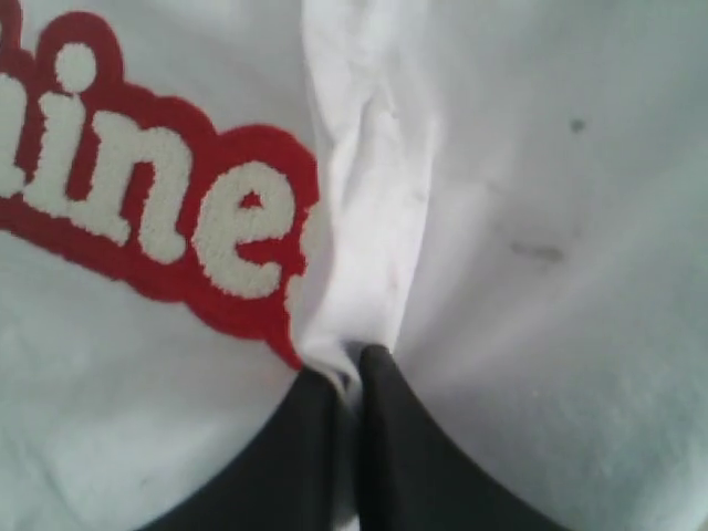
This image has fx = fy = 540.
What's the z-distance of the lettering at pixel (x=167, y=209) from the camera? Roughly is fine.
approximately 0.18 m
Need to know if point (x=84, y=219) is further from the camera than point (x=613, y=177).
yes
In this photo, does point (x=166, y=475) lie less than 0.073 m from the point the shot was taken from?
no
